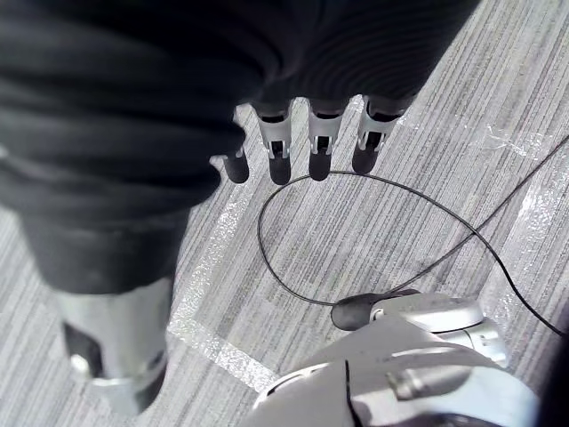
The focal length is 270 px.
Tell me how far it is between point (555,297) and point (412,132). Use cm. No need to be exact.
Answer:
approx 41 cm
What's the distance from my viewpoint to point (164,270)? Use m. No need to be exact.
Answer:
The camera is 0.07 m from point (164,270).
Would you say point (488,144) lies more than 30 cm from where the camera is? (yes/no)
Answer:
Yes.
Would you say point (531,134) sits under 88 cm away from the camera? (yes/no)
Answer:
Yes.
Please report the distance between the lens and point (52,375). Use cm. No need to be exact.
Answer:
Maybe 67 cm.
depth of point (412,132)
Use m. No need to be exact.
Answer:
That's 0.57 m.
